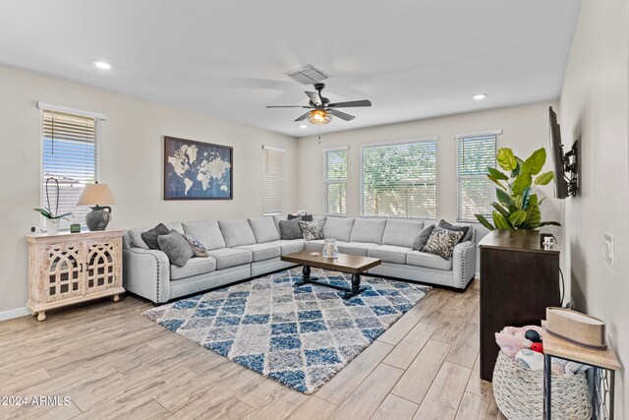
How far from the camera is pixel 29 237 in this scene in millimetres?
3363

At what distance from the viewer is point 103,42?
9.29 feet

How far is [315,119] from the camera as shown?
3691 millimetres

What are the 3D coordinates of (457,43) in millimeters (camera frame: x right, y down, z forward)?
(1266, -1470, 2848)

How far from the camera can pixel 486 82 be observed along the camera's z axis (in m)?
3.79

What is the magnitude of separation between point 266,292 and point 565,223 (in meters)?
3.67

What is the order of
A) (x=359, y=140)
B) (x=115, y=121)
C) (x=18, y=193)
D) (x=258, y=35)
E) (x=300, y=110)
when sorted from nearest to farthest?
(x=258, y=35) → (x=18, y=193) → (x=115, y=121) → (x=300, y=110) → (x=359, y=140)

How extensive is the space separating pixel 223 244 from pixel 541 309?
4225 millimetres

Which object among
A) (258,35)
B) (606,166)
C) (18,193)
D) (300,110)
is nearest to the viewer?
(606,166)

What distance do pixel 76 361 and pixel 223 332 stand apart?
1.12m

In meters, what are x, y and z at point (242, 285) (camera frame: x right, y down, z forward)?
(-1.01, 1.06, 4.49)

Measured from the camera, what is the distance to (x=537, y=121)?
181 inches

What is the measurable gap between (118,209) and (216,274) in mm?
1557

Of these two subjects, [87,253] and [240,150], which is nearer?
[87,253]

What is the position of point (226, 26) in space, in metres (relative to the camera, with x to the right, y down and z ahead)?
(-0.70, -1.46, 2.56)

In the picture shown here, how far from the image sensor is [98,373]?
2326 mm

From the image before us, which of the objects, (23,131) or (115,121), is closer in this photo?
(23,131)

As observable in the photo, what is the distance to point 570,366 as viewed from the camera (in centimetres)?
160

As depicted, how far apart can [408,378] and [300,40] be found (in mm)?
2813

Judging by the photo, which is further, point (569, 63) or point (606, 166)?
point (569, 63)

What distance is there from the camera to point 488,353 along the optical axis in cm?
219

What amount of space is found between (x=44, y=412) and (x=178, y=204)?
3.37m

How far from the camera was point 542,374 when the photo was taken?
1662 millimetres
